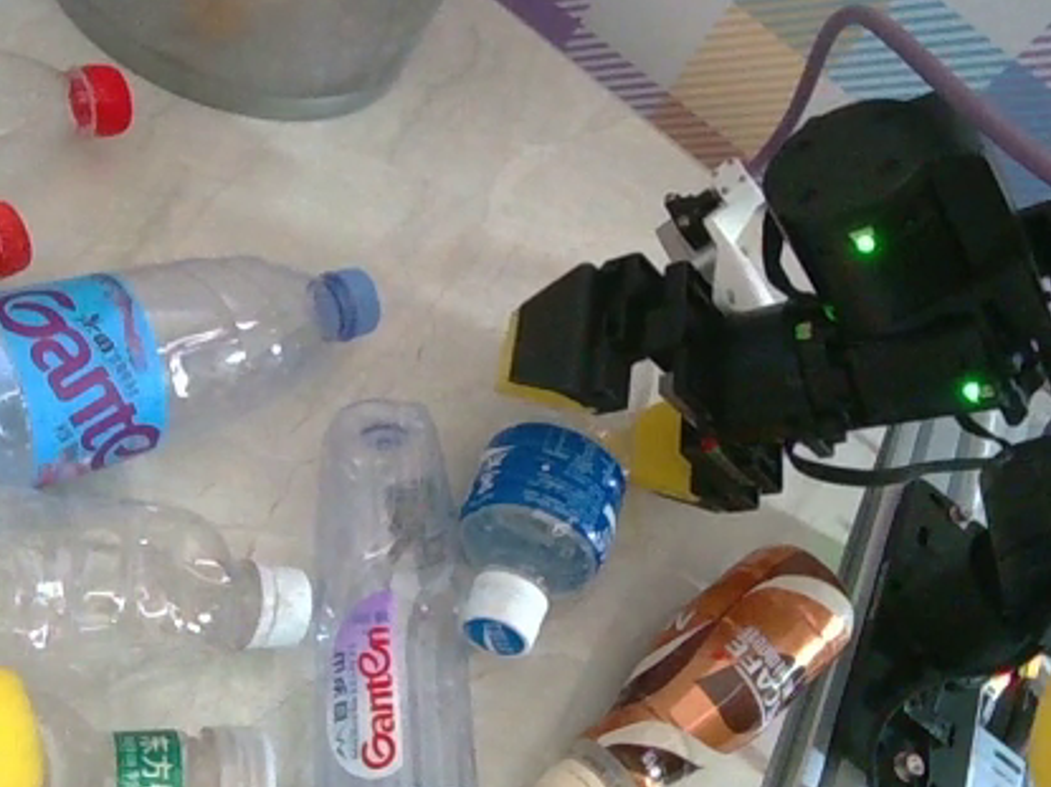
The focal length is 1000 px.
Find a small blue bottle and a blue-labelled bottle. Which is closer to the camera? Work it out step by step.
Small blue bottle: at (543, 507), depth ≈ 38.7 cm
Blue-labelled bottle: at (51, 380), depth ≈ 32.6 cm
Compare the depths: 32.6 < 38.7
Closer to the camera: blue-labelled bottle
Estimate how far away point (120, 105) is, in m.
0.446
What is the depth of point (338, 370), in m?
0.465
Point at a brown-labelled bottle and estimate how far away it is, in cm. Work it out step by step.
Position in the image: (738, 651)
Opposite edges: (645, 659), (735, 748)
Size in pixels = √((735 - 645)² + (748 - 659)²) = 127 px
Actual size ≈ 4.8 cm
Distance = focal length × actual size / size in pixels = 1000 × 4.8 / 127 = 37.8 cm
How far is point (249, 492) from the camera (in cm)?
40.9
